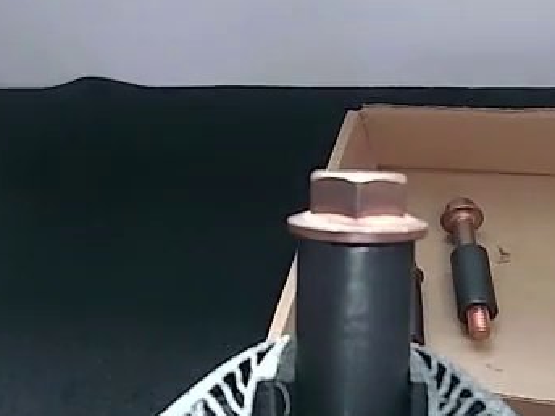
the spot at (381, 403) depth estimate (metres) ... 0.12
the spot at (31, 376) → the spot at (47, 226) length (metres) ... 0.11
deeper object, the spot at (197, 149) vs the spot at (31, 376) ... spot at (197, 149)
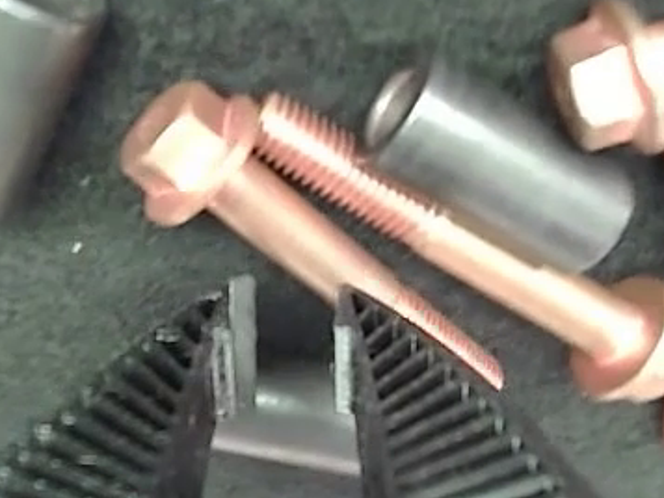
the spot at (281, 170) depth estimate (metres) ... 0.11
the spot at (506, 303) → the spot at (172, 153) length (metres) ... 0.05
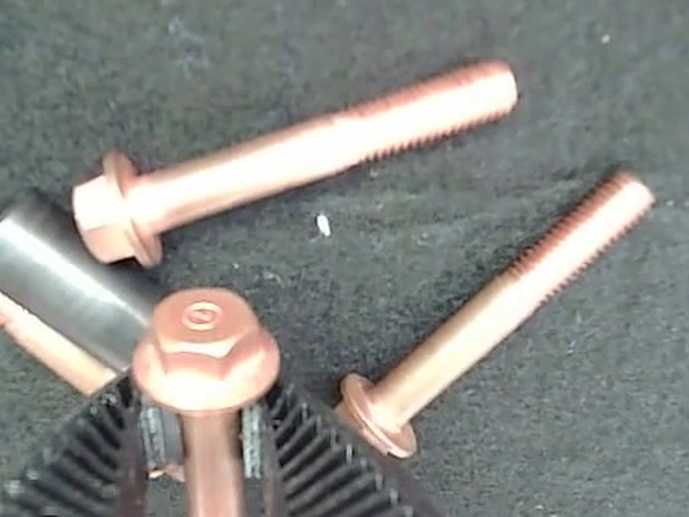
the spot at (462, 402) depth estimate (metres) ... 0.15
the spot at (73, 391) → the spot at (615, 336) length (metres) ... 0.11
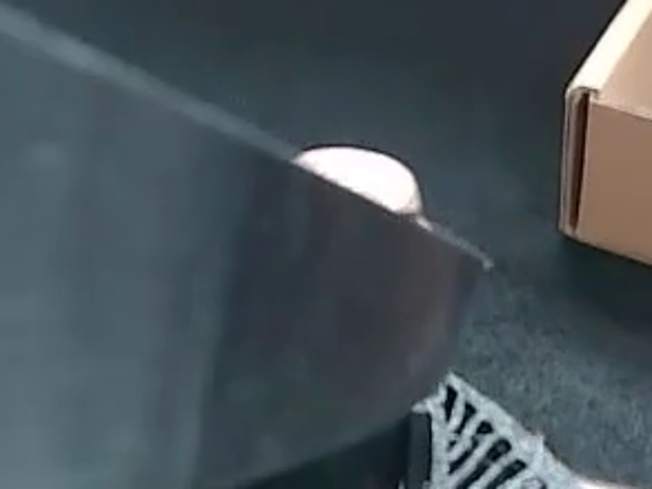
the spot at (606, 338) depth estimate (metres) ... 0.22
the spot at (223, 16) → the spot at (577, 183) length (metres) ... 0.15
